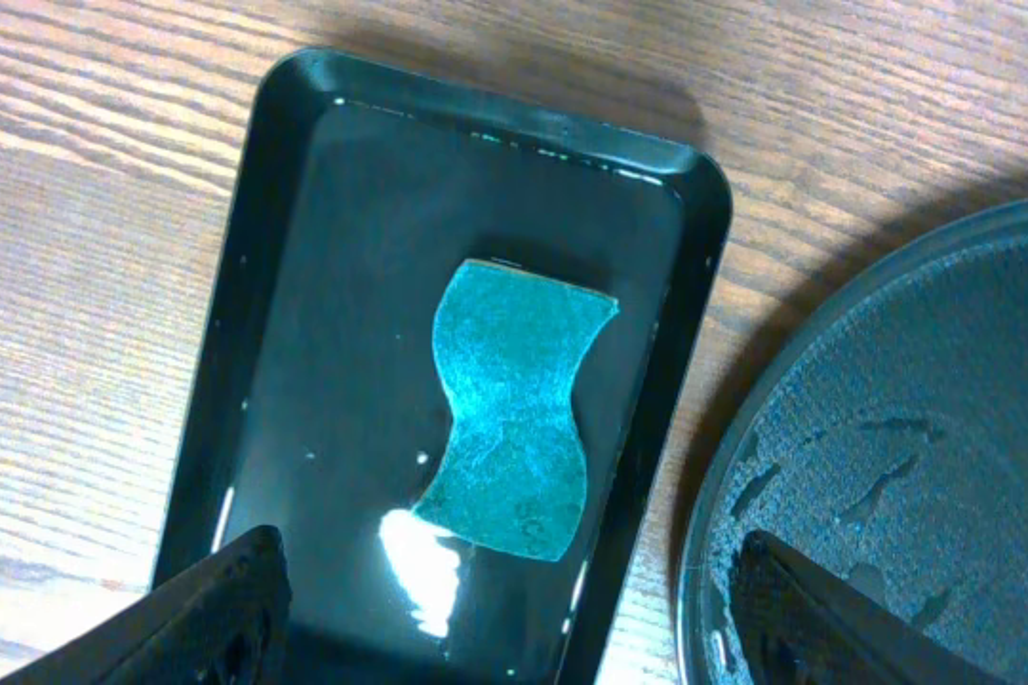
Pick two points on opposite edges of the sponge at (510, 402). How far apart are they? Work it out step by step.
Real size: about 11.5 cm
Edge pixels: (486, 546), (533, 274)
Size in pixels = sqrt((533 - 486)^2 + (546 - 274)^2) = 276 px
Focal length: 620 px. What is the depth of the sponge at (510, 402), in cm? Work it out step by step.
Distance from the camera = focal length * real size / size in pixels = 620 * 11.5 / 276 = 25.8 cm
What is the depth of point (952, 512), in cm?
28.5
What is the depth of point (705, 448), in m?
0.287
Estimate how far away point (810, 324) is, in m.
0.271
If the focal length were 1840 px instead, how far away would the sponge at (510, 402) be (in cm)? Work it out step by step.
Distance from the camera = focal length * real size / size in pixels = 1840 * 11.5 / 276 = 76.7 cm
